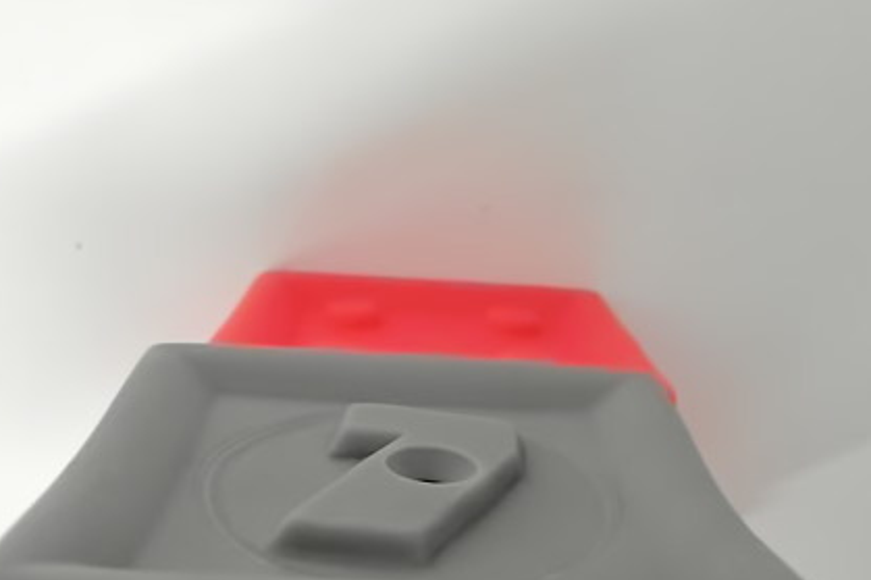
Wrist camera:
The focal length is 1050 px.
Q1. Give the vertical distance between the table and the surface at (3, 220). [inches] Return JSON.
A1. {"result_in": 0.0}

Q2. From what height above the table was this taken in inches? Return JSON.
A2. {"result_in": 6.3}

